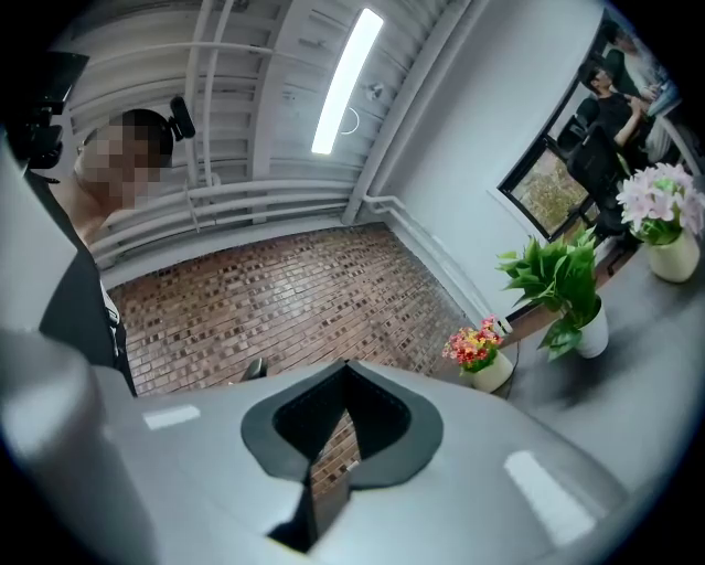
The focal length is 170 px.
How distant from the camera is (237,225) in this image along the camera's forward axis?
1.550 metres

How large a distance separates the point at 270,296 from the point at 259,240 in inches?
26.35

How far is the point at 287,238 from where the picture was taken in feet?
5.550

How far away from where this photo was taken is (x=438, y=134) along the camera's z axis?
1524mm

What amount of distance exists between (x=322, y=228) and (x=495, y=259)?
2133mm

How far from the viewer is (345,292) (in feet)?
5.166

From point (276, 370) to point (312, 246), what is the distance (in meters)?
1.252

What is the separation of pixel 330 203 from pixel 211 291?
1635mm

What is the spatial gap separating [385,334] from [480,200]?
6.055 feet

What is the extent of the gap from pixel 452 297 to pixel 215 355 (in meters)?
2.720

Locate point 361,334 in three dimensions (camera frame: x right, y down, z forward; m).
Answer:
(0.075, 0.448, 1.383)

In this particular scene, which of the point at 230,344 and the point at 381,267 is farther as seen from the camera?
the point at 381,267

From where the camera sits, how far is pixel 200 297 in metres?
1.020

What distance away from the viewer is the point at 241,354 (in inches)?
37.44

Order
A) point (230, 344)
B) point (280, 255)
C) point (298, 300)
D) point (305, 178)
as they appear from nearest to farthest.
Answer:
point (230, 344)
point (298, 300)
point (280, 255)
point (305, 178)

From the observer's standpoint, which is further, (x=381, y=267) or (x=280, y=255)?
(x=381, y=267)

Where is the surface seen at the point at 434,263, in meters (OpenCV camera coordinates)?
(1.185, -0.277, 2.259)

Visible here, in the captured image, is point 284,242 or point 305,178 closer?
point 284,242

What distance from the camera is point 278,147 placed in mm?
1342

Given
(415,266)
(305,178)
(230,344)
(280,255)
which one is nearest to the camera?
(230,344)

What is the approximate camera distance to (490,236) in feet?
5.116

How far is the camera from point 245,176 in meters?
1.384

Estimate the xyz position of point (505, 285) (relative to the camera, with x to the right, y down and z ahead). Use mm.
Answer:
(1816, 44, 1557)
